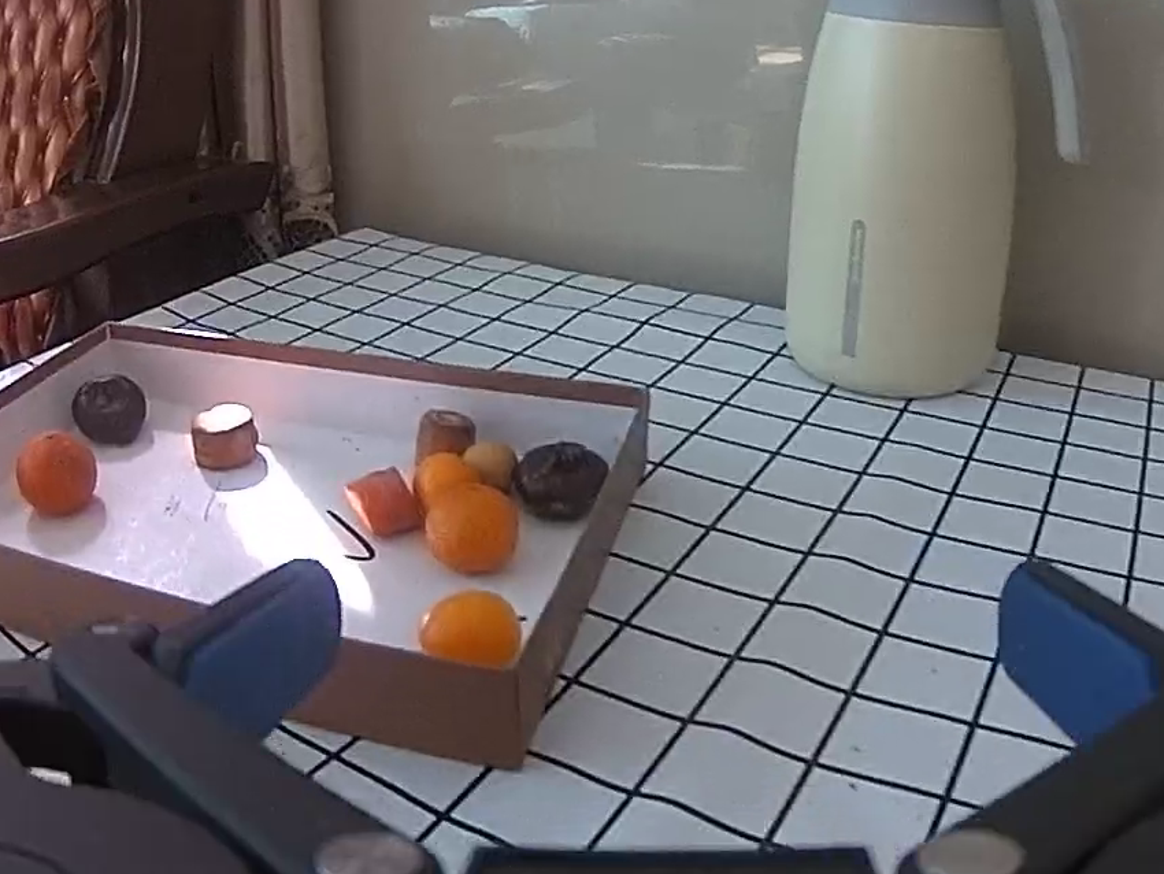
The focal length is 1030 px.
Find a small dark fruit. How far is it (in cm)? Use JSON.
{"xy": [558, 481], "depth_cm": 44.3}
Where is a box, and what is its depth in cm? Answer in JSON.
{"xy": [169, 536], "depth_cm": 41.9}
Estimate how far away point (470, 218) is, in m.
0.85
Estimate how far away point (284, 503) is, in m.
0.45
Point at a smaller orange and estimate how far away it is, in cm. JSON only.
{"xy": [466, 523], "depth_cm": 40.4}
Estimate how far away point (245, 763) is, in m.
0.07
